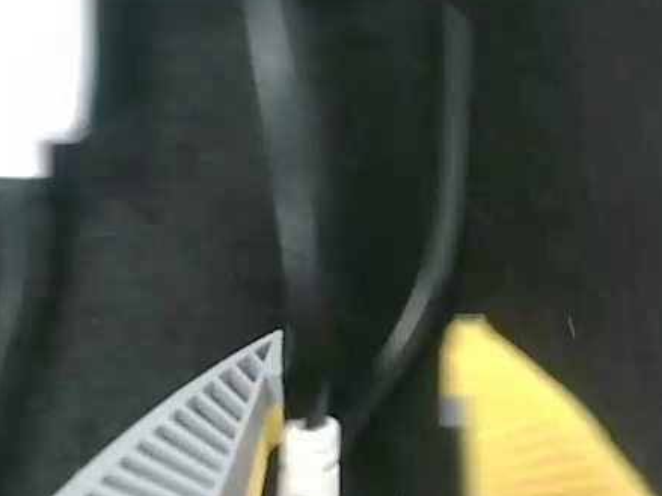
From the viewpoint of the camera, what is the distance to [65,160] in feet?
0.466

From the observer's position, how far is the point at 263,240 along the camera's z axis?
155 mm

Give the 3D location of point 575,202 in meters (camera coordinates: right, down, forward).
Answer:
(0.065, -0.012, 0.182)

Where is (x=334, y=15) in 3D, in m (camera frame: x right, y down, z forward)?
(0.001, -0.054, 0.160)

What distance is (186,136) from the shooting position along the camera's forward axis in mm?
149

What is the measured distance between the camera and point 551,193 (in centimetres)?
18.0

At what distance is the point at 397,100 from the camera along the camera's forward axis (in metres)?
0.165

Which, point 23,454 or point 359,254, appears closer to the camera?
point 23,454

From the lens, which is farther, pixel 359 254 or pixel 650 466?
pixel 650 466

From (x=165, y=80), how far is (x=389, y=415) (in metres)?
0.093

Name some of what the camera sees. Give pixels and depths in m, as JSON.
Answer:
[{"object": "white plug", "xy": [6, 24], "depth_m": 0.122}]

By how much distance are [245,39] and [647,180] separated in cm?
11.5

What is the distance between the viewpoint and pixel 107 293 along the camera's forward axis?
0.145 m

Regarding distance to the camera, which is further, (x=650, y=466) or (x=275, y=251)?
(x=650, y=466)

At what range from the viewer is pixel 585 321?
184mm

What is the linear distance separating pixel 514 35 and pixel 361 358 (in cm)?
9.1

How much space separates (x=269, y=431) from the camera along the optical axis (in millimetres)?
113

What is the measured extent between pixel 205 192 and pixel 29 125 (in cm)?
3.8
